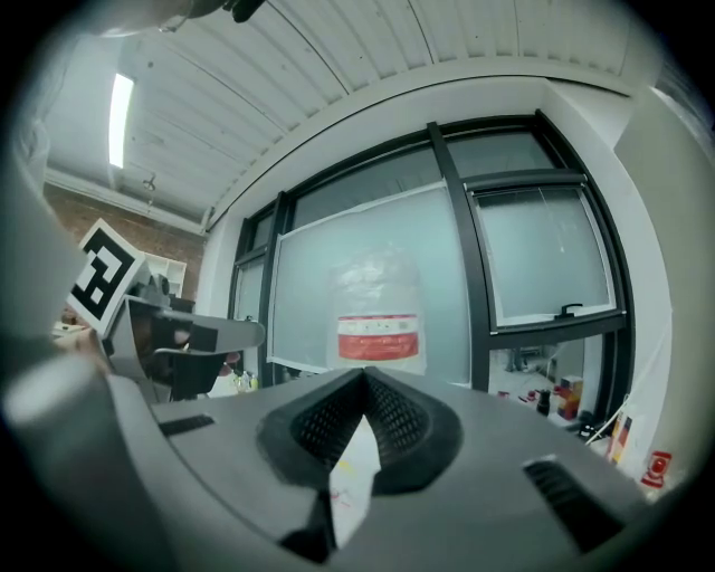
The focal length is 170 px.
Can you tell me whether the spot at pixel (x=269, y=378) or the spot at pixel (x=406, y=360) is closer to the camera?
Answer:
The spot at pixel (x=406, y=360).
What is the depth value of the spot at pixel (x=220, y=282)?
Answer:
~1.80m.
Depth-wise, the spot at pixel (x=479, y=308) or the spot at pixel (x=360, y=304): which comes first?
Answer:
The spot at pixel (x=360, y=304).
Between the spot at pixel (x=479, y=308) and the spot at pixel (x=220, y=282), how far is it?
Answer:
~2.62m.
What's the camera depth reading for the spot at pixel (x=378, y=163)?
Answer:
~1.29m.
